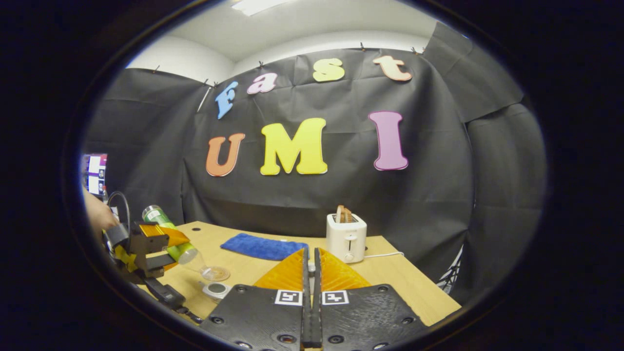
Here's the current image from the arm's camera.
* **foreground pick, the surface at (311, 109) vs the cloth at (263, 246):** the cloth at (263, 246)
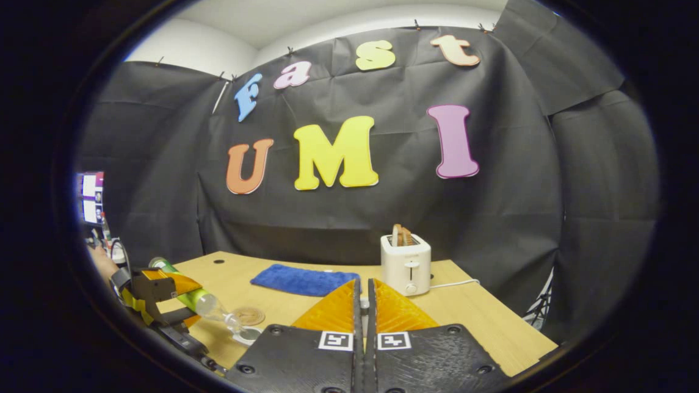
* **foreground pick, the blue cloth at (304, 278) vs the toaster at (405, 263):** the toaster
